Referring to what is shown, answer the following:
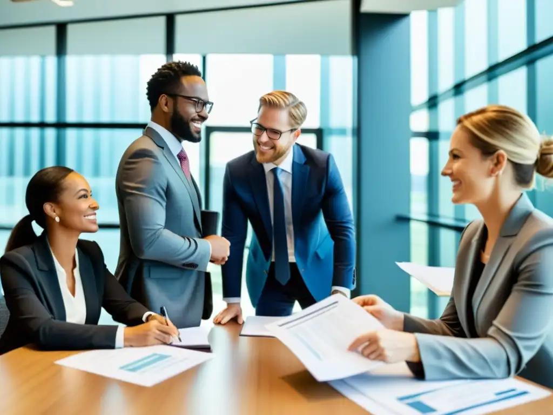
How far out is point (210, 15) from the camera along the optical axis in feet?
17.7

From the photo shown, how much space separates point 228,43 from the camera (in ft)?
17.4

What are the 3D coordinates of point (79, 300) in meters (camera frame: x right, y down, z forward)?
(-0.65, 0.31, 1.70)

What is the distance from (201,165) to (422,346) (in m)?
4.33

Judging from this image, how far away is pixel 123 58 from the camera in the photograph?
17.9 ft

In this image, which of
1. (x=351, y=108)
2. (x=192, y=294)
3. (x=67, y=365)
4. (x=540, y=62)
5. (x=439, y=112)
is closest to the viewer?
(x=67, y=365)

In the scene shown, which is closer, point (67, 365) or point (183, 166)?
point (67, 365)

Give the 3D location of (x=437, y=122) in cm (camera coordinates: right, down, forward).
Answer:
(143, -75, 455)

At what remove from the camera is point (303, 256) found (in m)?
2.26

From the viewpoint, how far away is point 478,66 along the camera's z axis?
3664mm

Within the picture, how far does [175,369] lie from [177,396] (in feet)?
0.52

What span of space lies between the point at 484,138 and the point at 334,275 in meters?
1.08

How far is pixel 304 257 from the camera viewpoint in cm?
226

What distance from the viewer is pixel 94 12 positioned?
531cm

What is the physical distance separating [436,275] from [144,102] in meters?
4.23

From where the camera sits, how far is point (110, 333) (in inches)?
56.0

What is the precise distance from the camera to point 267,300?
92.0 inches

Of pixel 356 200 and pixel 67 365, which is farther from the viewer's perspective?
pixel 356 200

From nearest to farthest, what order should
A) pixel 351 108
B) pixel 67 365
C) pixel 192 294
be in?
pixel 67 365, pixel 192 294, pixel 351 108

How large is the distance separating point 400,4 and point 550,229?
12.4ft

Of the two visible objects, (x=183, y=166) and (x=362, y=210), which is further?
(x=362, y=210)

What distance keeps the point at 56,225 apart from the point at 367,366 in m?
1.15

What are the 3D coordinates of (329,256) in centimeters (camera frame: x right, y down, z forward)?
(25, 23, 237)
